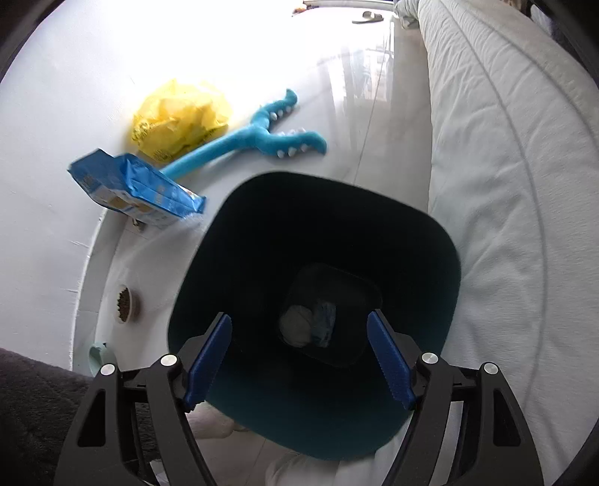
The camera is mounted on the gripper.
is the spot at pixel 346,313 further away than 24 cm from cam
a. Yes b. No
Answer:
a
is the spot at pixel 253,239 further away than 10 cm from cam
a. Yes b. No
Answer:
a
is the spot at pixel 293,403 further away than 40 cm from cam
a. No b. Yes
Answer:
a
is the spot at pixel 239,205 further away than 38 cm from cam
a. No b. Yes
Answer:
a
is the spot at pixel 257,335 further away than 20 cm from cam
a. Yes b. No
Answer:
a
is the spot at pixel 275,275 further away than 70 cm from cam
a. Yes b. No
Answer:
b
